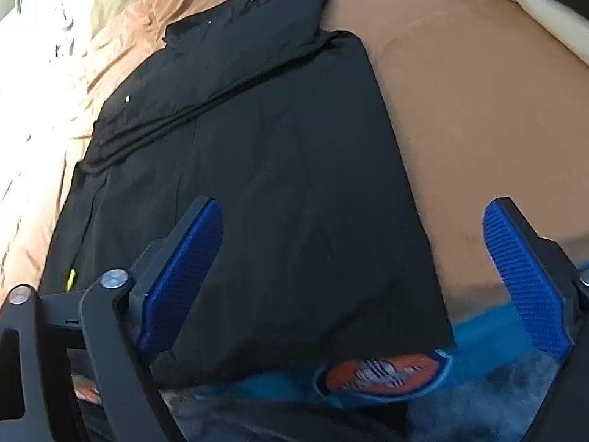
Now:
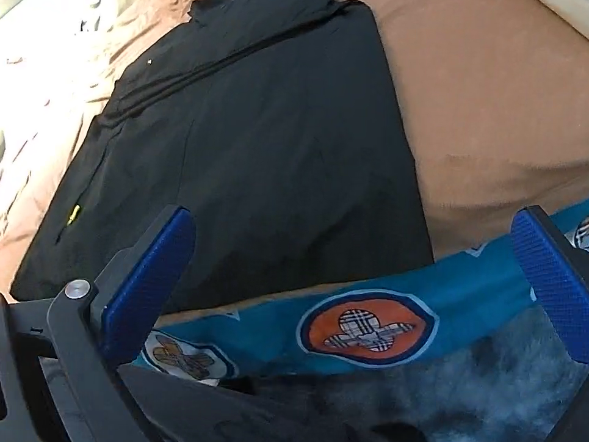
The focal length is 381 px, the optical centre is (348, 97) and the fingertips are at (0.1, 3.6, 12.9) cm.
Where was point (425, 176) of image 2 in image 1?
[441, 253]
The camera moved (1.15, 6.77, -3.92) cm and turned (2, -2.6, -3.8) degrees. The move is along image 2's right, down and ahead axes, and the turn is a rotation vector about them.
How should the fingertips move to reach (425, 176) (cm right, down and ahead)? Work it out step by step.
In image 1: (441, 253)
Lens distortion: too large to triangulate
Estimated depth ≈ 30.4 cm
Right of the camera ≈ 6.4 cm
Down from the camera ≈ 6.4 cm
From the fingertips = (right, down, depth) - fingertips = (6.4, 6.4, 30.4) - (0.1, 3.6, 12.9) = (6.3, 2.8, 17.5) cm
Would closing now pinch that exact spot? no
